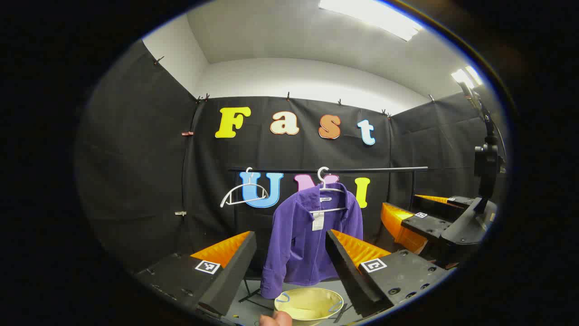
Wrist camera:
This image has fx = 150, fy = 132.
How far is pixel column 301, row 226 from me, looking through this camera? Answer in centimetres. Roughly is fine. 51 cm
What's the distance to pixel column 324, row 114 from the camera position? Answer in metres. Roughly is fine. 1.17 m
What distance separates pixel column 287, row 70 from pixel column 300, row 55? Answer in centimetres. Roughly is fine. 49 cm
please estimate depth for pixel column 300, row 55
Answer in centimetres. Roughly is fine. 158 cm
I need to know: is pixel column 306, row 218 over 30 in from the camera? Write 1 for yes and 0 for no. 0
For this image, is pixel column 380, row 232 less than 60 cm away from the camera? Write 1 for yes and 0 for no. 0
